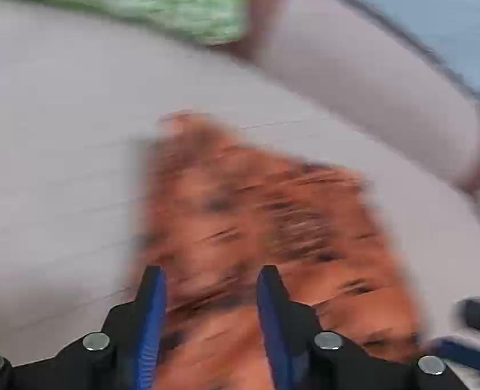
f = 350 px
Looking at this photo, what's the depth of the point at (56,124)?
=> 28.7 cm.
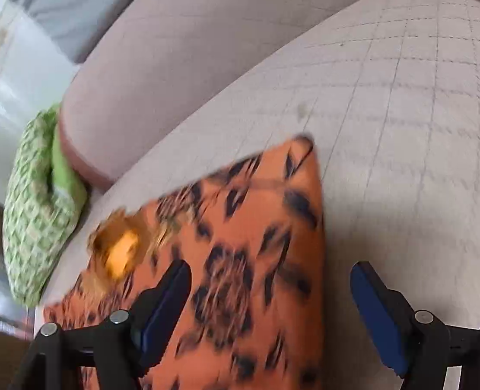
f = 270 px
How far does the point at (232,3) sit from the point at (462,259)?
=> 37.2 cm.
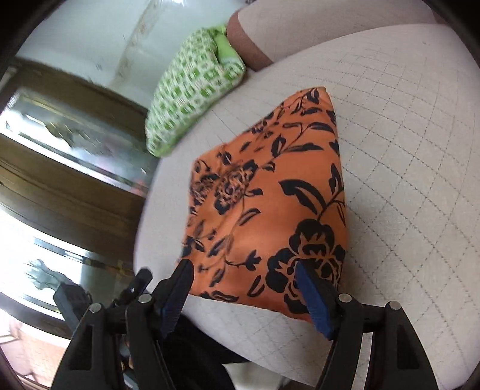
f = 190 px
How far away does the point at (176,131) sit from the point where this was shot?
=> 63.4 cm.
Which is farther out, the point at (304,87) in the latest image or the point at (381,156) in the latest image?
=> The point at (304,87) in the latest image.
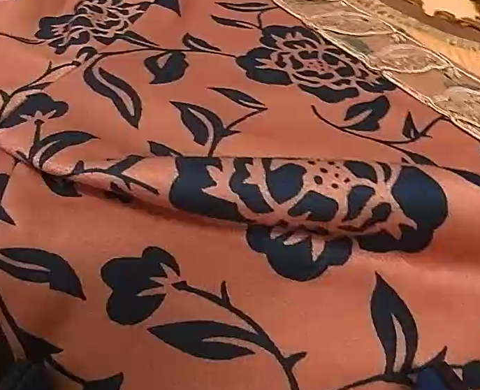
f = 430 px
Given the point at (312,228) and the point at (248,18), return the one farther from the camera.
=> The point at (248,18).
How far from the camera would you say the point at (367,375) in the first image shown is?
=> 6.6 cm.
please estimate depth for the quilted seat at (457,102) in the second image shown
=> 13.5 cm.
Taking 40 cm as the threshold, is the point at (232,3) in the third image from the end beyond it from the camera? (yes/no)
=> No.
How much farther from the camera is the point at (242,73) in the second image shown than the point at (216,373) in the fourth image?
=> 25.1 cm.
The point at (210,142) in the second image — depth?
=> 32.2 cm.
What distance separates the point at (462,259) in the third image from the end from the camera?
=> 10.2 cm.
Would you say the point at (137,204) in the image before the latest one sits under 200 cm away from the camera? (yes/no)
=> Yes.
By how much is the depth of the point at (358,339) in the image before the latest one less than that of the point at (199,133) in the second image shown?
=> 31.6 cm.
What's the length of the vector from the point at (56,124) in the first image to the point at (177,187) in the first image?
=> 13.4 cm.
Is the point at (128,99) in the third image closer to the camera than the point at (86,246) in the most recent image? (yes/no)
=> No.
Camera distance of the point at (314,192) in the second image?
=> 17.3 cm.
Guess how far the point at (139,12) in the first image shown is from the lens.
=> 49.7 cm.
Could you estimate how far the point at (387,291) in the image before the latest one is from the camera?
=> 9.8 cm.
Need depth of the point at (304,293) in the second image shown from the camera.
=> 13.7 cm.
